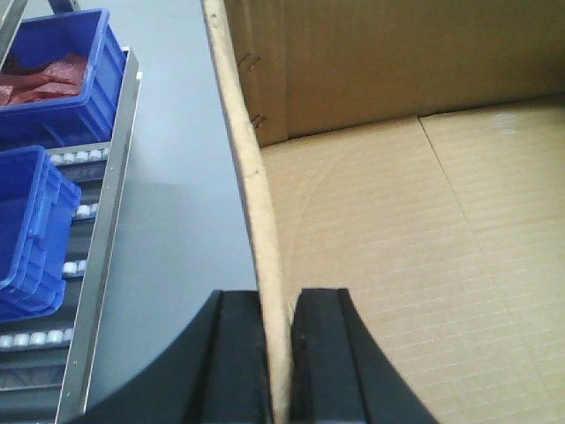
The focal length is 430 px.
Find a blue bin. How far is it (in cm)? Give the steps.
Location: (40, 200)
Endpoints: (40, 147), (40, 315)
Span in pixels = 315 - 147 = 168 px
Physical span ≈ 37.6 cm
Distance from the camera = focal length · physical span / span in pixels = 430 · 37.6 / 168 = 96.2 cm
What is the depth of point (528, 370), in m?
0.259
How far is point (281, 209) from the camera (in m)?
0.320
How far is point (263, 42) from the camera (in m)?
0.256
